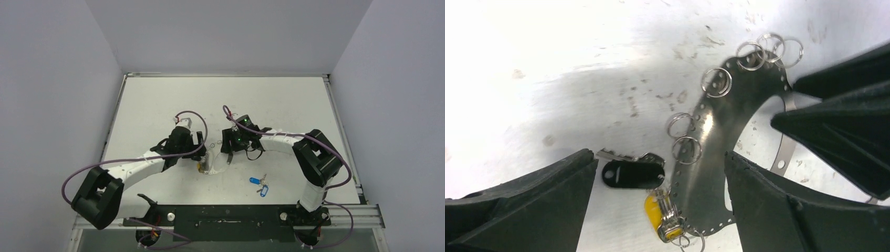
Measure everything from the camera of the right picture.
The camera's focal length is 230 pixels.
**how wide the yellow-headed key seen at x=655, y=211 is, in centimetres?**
2.3 cm.

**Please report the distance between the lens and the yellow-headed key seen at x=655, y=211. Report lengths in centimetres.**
18.9 cm.

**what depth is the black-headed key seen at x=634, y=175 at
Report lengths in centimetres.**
17.3 cm.

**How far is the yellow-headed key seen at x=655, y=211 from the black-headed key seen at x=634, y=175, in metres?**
0.040 m.

